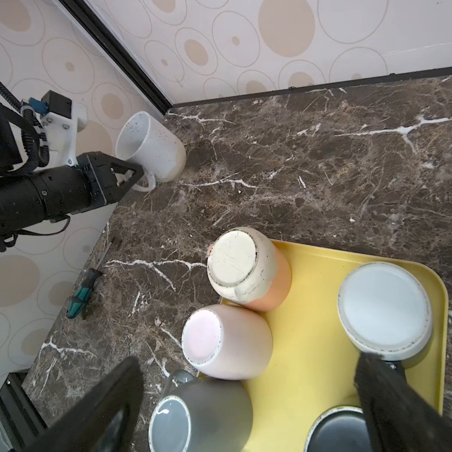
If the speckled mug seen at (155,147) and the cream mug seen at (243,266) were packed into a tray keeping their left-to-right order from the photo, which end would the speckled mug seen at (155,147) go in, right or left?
left
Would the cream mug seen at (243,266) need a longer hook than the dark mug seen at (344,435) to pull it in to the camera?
yes
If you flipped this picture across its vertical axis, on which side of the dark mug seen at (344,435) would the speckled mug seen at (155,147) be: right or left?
right
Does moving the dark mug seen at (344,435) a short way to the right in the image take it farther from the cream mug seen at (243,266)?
yes
